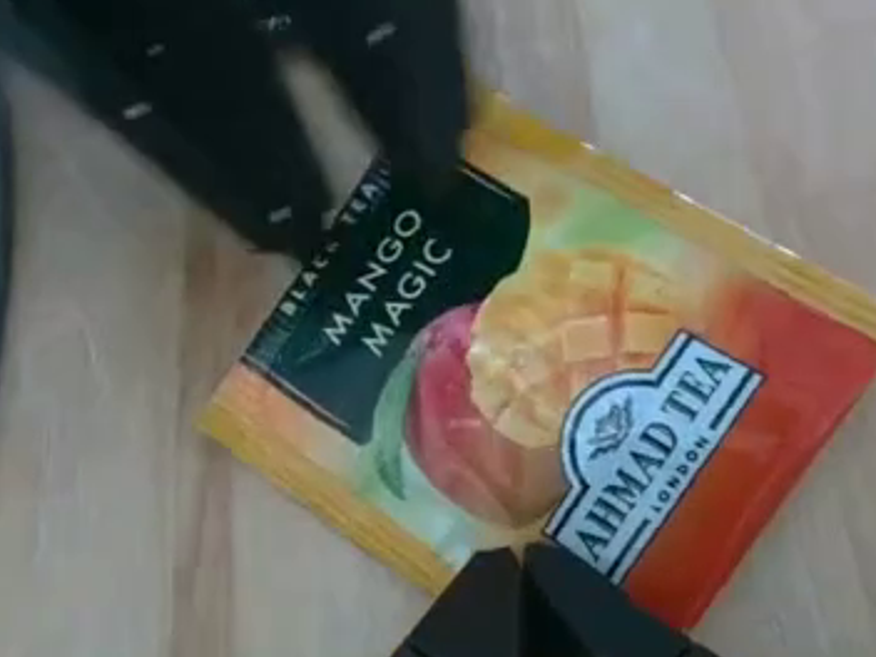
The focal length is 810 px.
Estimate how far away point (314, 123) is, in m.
0.118
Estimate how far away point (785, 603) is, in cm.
8.8
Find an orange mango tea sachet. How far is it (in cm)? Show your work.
Pixel: (556, 367)
Opposite edges: (334, 225), (765, 520)
Size in pixels = sqrt((765 - 334)^2 + (520 - 225)^2) = 522 px
Physical size ≈ 6.9 cm
Depth = focal length * physical size / size in pixels = 810 * 6.9 / 522 = 10.7 cm
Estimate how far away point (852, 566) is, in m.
0.088
